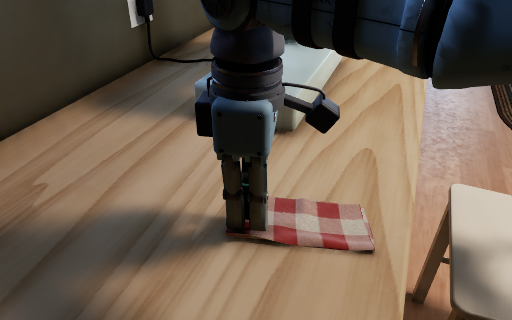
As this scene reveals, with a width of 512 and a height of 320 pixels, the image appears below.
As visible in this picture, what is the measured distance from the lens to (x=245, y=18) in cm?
29.8

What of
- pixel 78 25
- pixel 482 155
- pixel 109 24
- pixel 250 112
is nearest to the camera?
pixel 250 112

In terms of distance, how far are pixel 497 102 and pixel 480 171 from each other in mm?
917

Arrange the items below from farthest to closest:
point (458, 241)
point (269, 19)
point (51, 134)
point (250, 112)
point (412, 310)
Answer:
1. point (412, 310)
2. point (458, 241)
3. point (51, 134)
4. point (250, 112)
5. point (269, 19)

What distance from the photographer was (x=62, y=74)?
2.309 feet

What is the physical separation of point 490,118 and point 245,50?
8.238 feet

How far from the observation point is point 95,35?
757 millimetres

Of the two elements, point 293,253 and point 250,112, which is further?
point 293,253

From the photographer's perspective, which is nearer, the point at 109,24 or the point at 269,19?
the point at 269,19

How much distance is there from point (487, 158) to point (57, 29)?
6.627 feet

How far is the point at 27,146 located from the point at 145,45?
0.405 m

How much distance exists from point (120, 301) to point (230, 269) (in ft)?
0.350

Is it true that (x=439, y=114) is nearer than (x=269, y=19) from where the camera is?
No

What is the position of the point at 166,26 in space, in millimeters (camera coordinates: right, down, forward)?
(-218, -325, 966)

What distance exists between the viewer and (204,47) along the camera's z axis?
100.5 centimetres

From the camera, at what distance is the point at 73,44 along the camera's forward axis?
712 millimetres

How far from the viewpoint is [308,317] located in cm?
35.4

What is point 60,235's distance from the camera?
437mm

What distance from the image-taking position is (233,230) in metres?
0.439

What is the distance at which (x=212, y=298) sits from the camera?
0.370 metres

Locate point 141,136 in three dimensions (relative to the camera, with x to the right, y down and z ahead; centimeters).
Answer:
(-17.9, -3.7, 62.2)

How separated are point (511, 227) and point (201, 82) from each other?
0.772 metres

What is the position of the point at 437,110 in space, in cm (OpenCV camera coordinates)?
(112.7, -30.7, 246.3)
